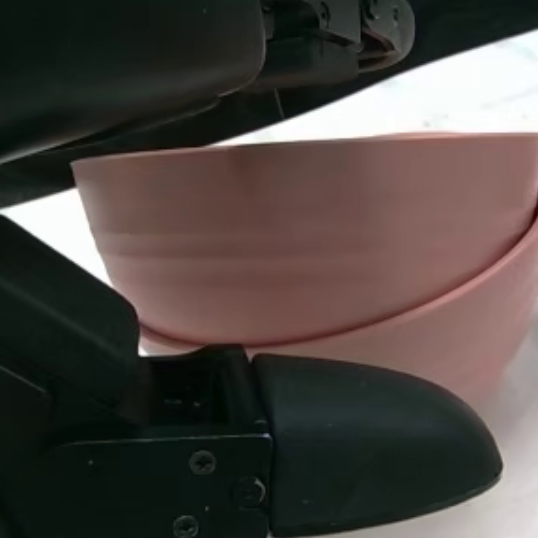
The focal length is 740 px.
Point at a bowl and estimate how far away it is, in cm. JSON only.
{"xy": [271, 243], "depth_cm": 13.4}
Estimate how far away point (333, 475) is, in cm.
9.9
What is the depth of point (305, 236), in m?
0.133
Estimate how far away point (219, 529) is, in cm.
9.6
